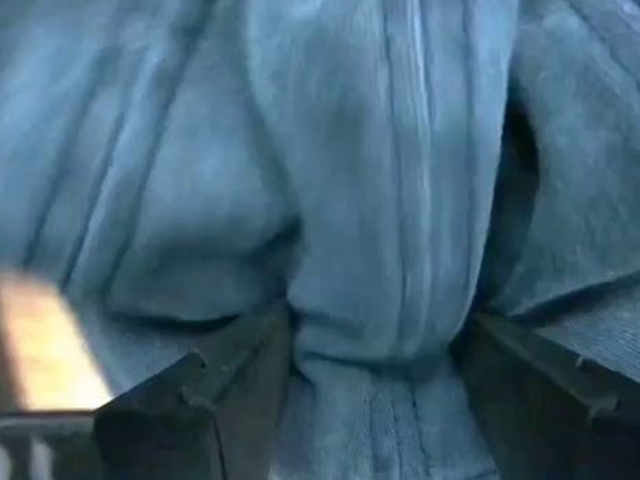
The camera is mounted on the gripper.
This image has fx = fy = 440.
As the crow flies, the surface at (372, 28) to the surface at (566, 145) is 4.5 cm.
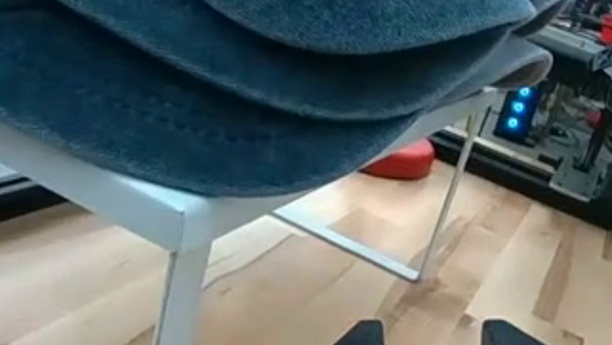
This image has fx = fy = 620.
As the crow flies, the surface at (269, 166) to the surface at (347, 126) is 2.7 cm.
